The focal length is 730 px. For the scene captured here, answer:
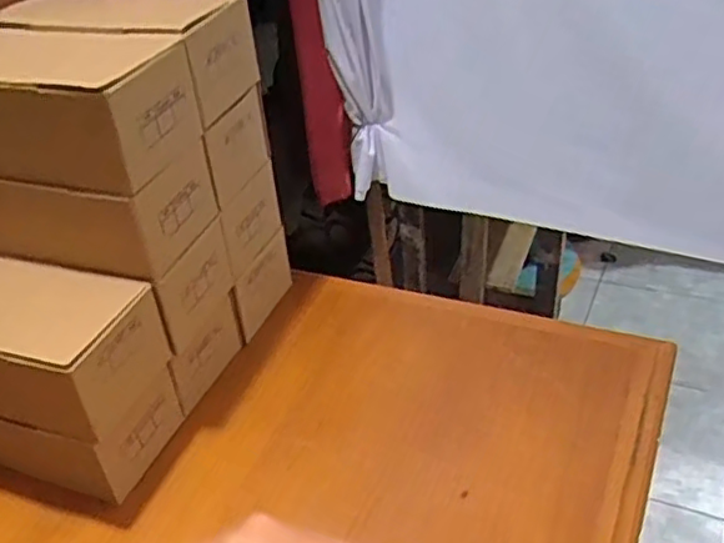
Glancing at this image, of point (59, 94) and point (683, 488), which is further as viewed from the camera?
point (683, 488)

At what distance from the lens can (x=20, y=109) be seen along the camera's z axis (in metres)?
0.647

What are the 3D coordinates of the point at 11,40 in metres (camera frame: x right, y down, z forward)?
(-0.351, -0.229, 0.732)

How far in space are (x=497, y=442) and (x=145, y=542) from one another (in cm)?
38.3

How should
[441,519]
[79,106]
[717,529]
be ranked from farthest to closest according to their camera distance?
[717,529] → [441,519] → [79,106]

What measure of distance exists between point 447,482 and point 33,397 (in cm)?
42.1

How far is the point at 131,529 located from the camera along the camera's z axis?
2.324 ft

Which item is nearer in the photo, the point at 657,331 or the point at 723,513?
the point at 723,513

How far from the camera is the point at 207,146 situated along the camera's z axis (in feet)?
2.561

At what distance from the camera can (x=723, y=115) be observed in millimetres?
926

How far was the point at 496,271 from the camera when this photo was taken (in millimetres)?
1950

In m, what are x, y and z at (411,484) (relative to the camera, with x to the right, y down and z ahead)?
(0.051, 0.223, 0.743)

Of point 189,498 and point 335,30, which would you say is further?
point 335,30

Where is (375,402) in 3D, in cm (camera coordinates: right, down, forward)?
(1.4, 15.0, 81.8)

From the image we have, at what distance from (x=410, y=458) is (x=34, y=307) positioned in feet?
1.355

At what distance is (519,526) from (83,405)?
44.4 cm

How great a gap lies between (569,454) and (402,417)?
0.596ft

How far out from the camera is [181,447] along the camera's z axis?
814 mm

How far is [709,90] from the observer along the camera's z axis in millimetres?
879

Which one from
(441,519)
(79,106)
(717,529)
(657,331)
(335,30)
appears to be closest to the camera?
(79,106)

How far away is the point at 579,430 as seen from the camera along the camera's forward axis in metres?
0.797

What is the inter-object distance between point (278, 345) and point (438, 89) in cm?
66.5

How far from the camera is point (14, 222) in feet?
2.463
